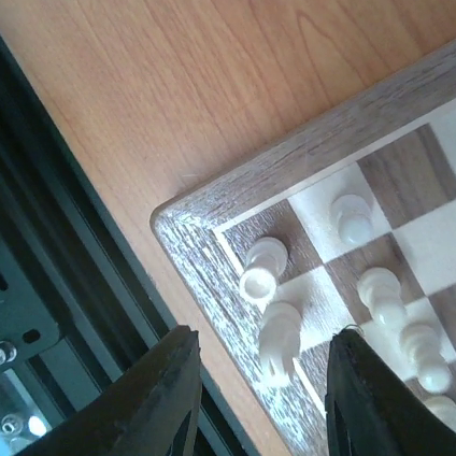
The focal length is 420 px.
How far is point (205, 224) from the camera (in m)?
0.172
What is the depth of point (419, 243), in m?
0.163
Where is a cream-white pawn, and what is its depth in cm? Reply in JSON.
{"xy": [421, 342], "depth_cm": 16.1}
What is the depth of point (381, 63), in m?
0.175
